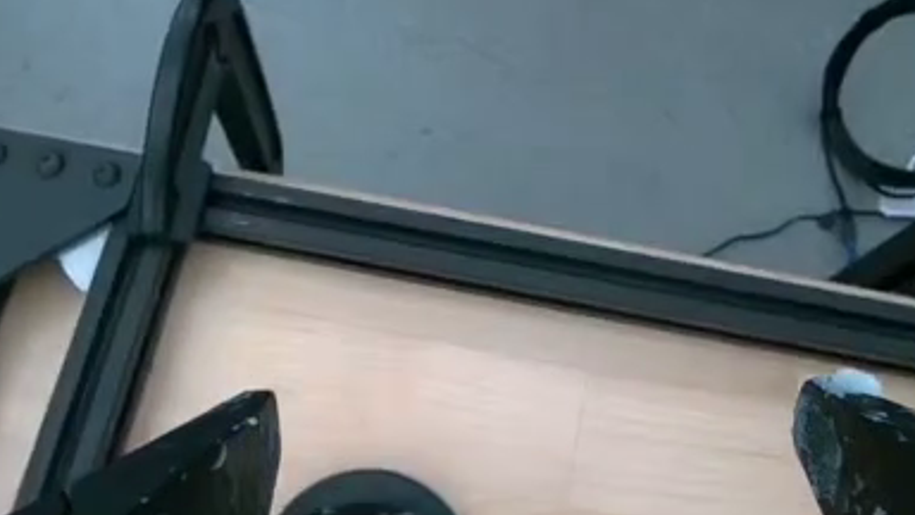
Am I to the right of the black frame rail at pixel (x=646, y=282), meaning I should slide left? Write 1 for yes and 0 for no.
0
Determine the axial distance between the fingertips and the black frame rail at pixel (x=646, y=282). [centimetres] Roughly is fine. Answer in a sentence.
Along the tool axis, the black frame rail at pixel (x=646, y=282) sits beyond the tool tip by 15cm.
